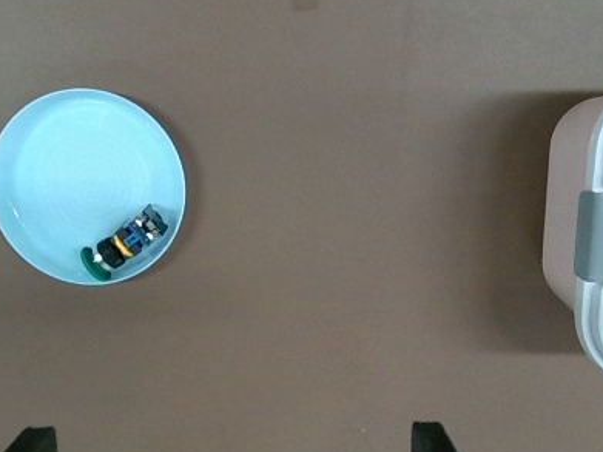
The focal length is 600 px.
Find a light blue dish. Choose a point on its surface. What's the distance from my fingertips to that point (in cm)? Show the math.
Where the fingertips would meet: pixel (239, 434), depth ≈ 16.4 cm
Light blue dish: pixel (80, 159), depth ≈ 56.3 cm
Forward = object depth - fingertip depth = 56.3 - 16.4 = 39.9 cm
Right of the fingertips ≈ -17.4 cm
Down from the fingertips ≈ -10.8 cm
Total distance = √(forward² + right² + down²) = √(39.9² + (-17.4)² + (-10.8)²) = 44.8 cm
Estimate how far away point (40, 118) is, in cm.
55.5
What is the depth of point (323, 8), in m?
0.54
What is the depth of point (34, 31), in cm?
54.4
